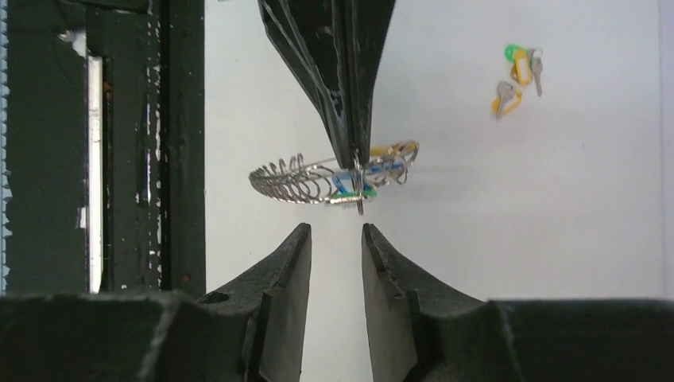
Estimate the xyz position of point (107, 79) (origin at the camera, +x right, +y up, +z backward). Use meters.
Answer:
(-0.217, 0.104, -0.315)

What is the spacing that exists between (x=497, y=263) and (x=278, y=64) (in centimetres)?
36.8

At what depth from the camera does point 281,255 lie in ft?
0.354

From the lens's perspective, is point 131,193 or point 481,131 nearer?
point 131,193

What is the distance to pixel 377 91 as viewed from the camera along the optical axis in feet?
1.319

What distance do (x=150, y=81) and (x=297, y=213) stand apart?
193 mm

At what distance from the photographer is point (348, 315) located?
1.270 feet

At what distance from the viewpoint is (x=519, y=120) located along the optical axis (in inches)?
18.36

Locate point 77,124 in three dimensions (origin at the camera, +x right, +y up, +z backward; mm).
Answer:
(-237, 60, -305)

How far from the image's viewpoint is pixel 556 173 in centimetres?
48.6

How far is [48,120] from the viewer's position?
0.298 meters

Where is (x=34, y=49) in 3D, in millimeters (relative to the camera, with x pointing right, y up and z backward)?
(-267, 124, -296)

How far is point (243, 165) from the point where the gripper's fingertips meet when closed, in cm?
23.1

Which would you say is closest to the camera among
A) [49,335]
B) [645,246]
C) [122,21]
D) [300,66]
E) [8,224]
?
[49,335]

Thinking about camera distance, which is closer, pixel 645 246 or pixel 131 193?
pixel 131 193

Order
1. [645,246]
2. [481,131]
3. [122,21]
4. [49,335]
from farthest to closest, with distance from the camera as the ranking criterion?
[645,246]
[481,131]
[122,21]
[49,335]

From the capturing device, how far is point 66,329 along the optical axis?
0.102ft

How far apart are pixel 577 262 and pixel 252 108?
49.8 centimetres

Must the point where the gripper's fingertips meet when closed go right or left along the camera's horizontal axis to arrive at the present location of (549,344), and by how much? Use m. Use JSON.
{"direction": "right", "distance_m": 0.021}

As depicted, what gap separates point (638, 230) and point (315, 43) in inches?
25.46

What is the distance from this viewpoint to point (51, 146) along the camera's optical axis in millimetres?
299

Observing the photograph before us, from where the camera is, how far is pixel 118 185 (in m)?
0.317

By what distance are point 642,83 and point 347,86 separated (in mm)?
649

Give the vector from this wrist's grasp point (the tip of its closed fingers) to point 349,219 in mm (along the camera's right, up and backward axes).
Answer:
(12, -14, -239)

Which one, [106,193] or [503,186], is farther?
[503,186]

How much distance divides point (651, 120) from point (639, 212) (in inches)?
5.99

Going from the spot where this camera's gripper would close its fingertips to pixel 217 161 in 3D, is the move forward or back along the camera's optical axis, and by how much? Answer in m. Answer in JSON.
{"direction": "forward", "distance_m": 0.196}
